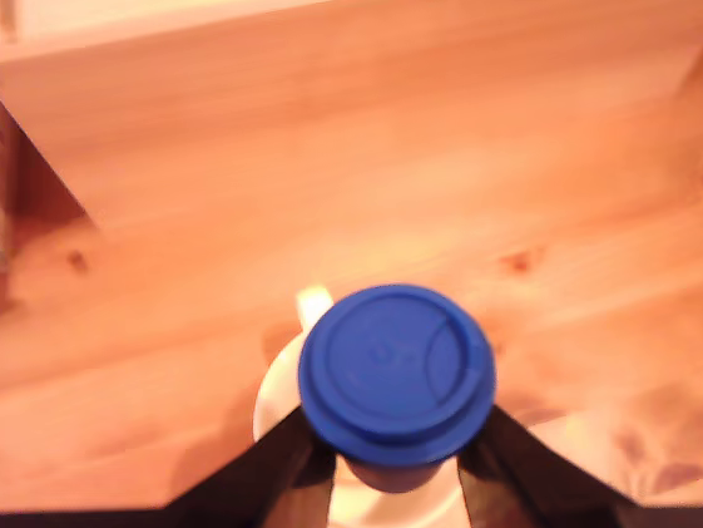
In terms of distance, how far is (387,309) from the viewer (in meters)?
0.103

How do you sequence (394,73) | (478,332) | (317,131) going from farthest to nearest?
(317,131), (394,73), (478,332)

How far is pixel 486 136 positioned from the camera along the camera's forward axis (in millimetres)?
360

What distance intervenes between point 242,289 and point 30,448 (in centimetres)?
12.7

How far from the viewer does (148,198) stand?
0.337 metres

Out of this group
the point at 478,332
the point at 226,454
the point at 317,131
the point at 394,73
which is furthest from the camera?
the point at 317,131

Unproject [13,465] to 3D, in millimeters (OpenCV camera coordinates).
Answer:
(-162, 97, 275)

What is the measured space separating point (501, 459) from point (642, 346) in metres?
0.249

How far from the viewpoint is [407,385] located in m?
0.093

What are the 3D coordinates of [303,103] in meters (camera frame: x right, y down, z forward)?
(-0.025, -0.085, 0.301)

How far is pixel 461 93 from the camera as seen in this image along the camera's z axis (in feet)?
1.064

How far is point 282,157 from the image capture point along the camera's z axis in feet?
1.095

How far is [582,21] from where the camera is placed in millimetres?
300

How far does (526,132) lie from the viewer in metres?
0.367

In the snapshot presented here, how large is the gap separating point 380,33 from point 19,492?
27.6 cm

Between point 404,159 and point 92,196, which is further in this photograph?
point 404,159

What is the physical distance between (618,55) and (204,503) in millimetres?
344

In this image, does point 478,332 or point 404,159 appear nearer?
point 478,332

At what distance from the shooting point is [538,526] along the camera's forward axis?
0.070 m

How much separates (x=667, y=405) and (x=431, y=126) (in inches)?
7.86

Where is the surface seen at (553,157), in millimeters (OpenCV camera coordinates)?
(129, -68, 360)

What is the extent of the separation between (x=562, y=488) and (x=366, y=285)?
242 mm

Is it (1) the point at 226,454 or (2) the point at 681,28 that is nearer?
(1) the point at 226,454
